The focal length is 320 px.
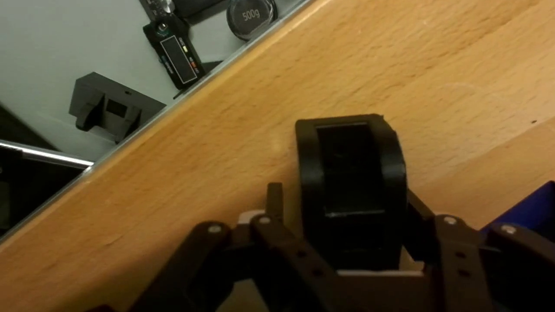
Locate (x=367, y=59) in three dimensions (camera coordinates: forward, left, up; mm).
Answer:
(152, -42, 47)

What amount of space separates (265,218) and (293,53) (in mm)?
79

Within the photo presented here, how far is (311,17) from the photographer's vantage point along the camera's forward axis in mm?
144

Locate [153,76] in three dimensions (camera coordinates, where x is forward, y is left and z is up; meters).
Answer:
(0.305, 0.121, 0.078)

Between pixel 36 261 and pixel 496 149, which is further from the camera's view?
pixel 36 261

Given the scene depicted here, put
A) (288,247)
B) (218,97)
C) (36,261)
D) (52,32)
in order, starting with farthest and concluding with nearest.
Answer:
1. (52,32)
2. (36,261)
3. (218,97)
4. (288,247)

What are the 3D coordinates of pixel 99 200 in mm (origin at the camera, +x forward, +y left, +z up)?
(189, 107, -26)

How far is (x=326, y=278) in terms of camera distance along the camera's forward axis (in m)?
0.085

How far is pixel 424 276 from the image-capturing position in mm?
96

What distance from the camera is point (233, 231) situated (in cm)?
12.3

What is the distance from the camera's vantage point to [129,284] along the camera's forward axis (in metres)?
0.220

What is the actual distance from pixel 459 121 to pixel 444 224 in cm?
7.0

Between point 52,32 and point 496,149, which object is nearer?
point 496,149

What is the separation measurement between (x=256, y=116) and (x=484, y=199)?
14.3 cm

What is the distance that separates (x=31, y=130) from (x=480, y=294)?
1.295ft

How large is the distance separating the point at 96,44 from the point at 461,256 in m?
0.325

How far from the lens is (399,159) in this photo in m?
0.135

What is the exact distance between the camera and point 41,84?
308 millimetres

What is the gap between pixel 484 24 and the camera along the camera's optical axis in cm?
14.5

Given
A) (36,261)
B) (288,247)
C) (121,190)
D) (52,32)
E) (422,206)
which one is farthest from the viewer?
(52,32)

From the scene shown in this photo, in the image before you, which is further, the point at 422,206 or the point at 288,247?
the point at 422,206

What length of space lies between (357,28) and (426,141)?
0.233 ft

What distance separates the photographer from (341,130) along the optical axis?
0.149m
